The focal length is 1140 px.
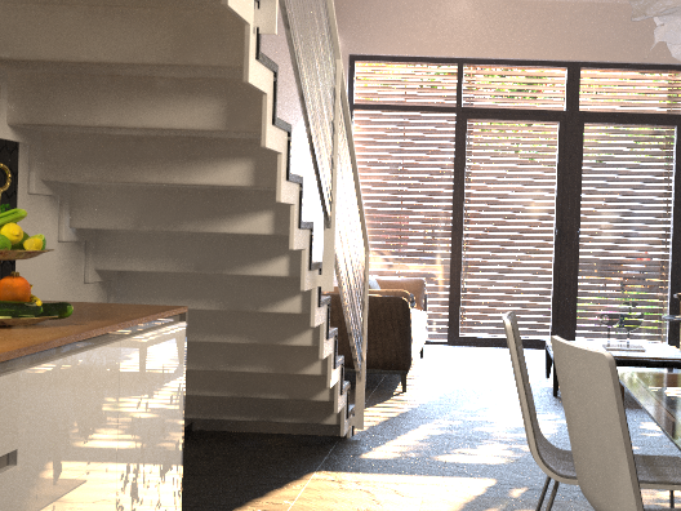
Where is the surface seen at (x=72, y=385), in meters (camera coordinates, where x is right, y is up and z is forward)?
(-0.65, -0.32, 2.88)

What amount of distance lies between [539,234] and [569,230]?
1.01ft

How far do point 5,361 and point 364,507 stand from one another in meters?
2.55

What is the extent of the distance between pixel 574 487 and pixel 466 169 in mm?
6617

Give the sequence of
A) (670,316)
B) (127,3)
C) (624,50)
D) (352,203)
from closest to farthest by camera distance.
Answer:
1. (127,3)
2. (352,203)
3. (670,316)
4. (624,50)

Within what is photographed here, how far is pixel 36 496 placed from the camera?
2.68m

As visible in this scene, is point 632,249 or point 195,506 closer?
point 195,506

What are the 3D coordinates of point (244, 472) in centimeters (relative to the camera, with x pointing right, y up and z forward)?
(-45, -102, 543)

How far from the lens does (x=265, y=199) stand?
4361 millimetres

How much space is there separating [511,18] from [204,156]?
25.6 feet

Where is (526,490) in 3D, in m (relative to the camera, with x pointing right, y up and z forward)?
(0.85, -1.07, 5.15)

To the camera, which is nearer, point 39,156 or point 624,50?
point 39,156

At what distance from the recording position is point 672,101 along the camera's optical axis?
11.3 metres

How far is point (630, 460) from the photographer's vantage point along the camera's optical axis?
2.49 meters

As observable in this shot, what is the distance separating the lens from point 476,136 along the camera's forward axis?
11542 millimetres

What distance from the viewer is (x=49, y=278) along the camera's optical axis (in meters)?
4.35

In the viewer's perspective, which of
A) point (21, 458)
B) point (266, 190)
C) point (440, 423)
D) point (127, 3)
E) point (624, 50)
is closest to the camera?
point (21, 458)

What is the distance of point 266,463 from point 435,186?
6350 millimetres

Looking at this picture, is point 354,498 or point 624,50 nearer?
point 354,498

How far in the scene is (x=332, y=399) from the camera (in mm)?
5829

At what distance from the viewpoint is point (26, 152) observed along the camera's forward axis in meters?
4.10

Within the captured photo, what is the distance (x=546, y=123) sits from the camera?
451 inches

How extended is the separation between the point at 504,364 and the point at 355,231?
181 inches
